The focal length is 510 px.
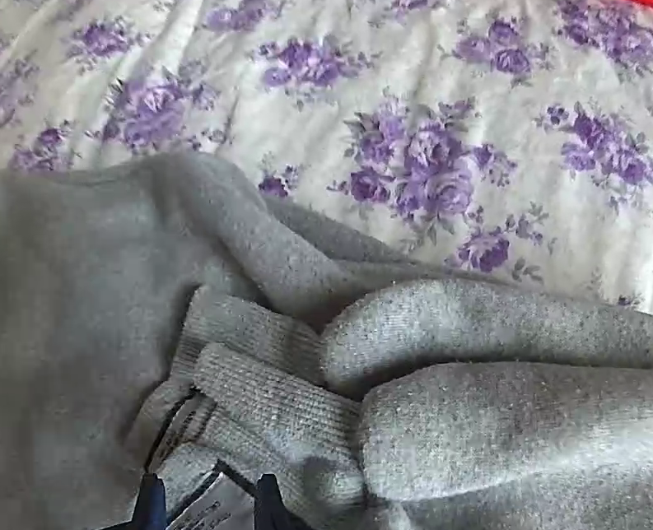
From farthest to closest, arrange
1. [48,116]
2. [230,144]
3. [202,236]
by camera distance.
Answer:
[48,116]
[230,144]
[202,236]

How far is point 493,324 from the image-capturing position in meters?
0.146

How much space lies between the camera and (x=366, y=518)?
0.423 ft

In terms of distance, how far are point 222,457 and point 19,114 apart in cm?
28.6

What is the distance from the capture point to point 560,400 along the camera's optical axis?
12.2 centimetres

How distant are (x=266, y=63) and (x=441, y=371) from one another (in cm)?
20.7

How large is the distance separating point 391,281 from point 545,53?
0.174 metres

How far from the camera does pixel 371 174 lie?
23.0 centimetres

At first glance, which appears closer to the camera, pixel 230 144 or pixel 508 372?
pixel 508 372

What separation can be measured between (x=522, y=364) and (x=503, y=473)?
0.032 metres

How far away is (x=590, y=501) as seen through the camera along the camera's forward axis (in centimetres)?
11.8

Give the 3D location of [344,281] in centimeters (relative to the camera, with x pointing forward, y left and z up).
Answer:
(16.8, -0.6, -0.5)

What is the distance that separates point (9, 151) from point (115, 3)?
0.141 m

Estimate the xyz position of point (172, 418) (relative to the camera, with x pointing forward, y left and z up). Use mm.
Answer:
(165, 53, -53)

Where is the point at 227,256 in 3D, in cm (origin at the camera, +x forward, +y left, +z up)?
(19.0, 3.7, 0.3)

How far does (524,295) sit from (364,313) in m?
0.052

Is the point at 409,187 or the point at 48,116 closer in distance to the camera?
the point at 409,187

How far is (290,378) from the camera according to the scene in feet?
0.482

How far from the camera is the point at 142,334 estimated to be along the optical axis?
18.9 cm

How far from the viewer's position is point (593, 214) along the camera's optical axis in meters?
0.199

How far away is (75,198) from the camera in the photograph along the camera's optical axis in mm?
223

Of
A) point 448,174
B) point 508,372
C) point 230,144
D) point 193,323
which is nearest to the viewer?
point 508,372

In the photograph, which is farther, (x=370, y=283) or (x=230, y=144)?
(x=230, y=144)
